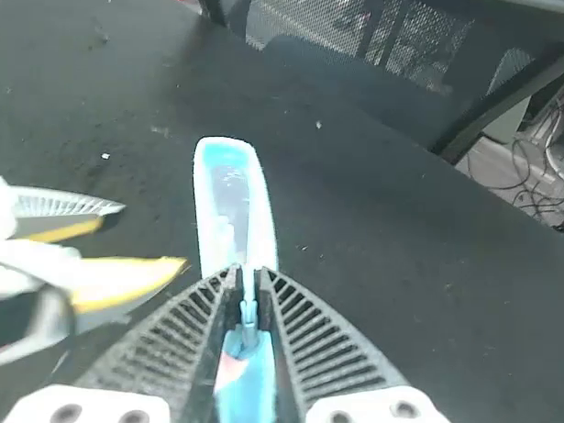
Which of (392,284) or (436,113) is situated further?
(436,113)

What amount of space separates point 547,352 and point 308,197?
0.259 m

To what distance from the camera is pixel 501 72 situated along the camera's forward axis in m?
0.409

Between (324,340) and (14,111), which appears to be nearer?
(324,340)

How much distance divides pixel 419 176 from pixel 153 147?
29.6 centimetres

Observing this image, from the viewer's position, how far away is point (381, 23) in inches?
17.97

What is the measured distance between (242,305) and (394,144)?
400 mm

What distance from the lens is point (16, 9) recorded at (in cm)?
54.5

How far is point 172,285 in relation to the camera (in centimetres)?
37.1

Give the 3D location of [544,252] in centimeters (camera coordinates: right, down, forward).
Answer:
(26.8, 4.2, 43.2)

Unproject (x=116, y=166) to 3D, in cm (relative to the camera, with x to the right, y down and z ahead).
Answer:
(-17.4, -4.7, 43.2)

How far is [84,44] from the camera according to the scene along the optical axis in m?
0.522

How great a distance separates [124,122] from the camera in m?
0.464

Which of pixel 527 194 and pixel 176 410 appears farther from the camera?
pixel 527 194

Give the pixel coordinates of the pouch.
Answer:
(226, 189)

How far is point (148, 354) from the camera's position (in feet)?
0.297

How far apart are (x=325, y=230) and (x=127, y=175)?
212mm

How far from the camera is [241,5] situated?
1.920 feet
